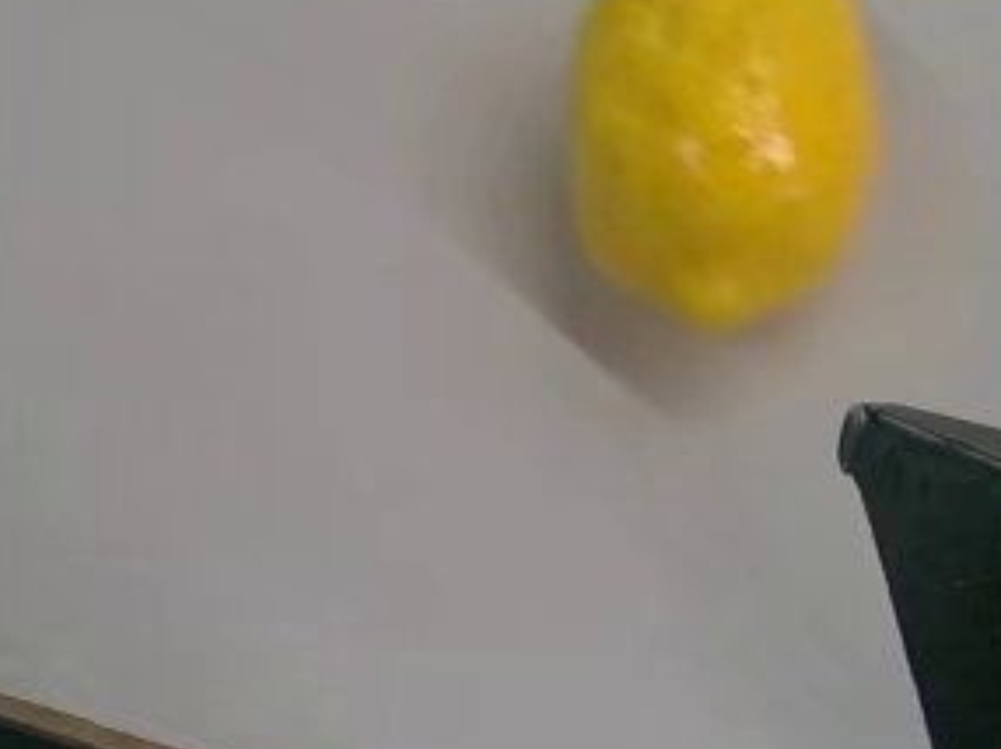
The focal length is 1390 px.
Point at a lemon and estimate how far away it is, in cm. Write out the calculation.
Location: (726, 124)
Endpoints: (572, 122), (880, 122)
Span in pixels = 880 - 572 = 308 px
Actual span ~ 4.9 cm
Depth = focal length * actual span / span in pixels = 1390 * 4.9 / 308 = 22.1 cm
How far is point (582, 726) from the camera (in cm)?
22.6
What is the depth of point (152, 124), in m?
0.29
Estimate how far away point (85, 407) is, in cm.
26.6
